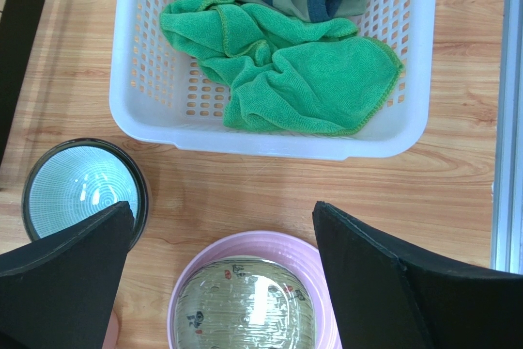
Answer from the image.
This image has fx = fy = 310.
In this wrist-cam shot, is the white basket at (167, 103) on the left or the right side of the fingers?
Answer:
left
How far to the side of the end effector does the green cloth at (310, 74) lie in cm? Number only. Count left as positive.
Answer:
-8.7
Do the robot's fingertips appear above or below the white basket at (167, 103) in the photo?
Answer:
below
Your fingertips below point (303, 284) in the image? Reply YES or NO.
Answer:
NO
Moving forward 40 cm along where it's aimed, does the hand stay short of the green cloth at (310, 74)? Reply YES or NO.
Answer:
NO
